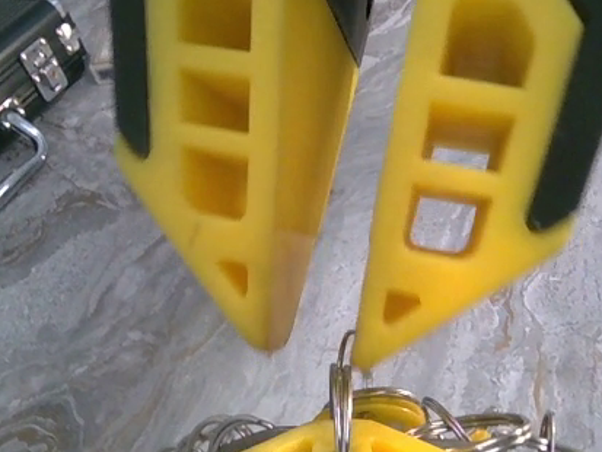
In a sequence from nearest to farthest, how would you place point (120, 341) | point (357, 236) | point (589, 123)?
point (589, 123) < point (120, 341) < point (357, 236)

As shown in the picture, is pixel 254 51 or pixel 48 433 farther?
pixel 48 433

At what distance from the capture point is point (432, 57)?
69 mm

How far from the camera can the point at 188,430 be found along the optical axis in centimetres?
26.3

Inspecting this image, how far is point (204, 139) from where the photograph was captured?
0.08 m

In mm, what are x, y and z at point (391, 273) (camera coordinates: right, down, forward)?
(13, 7, 79)

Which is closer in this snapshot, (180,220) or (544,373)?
(180,220)

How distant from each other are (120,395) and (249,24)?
9.44 inches

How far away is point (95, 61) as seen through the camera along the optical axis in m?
0.47

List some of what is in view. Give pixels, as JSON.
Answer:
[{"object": "keyring", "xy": [341, 392]}]

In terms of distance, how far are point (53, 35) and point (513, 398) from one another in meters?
0.41

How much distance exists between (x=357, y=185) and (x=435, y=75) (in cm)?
28.2

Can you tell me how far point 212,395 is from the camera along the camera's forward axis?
0.27 meters

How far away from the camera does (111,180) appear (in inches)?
15.36

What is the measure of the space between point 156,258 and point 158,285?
2.0 cm

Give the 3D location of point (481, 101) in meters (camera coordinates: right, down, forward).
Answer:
(0.022, -0.015, 0.069)

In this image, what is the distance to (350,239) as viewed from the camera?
32.3 cm

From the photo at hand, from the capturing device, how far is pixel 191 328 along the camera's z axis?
0.30 m
